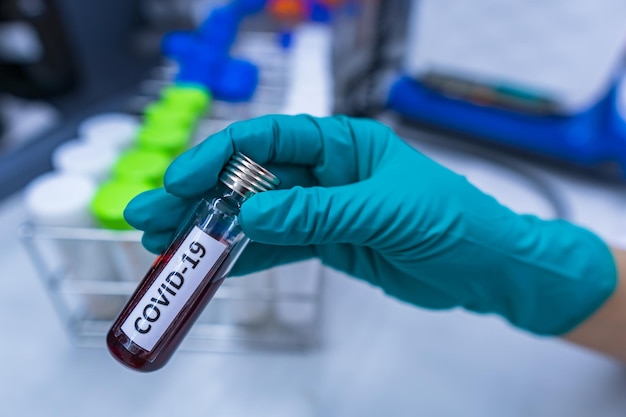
What's the physical length of the test tube near (187, 271)? No need to be exact.
About 101 millimeters.

Please estimate how far the teal latex glove near (390, 223) lies from the test tube near (187, 271). No need to be exact.
About 93 millimeters.

To pick up the test tube near (187, 271), how wide is it across? No need to be exact.
About 27 millimeters.

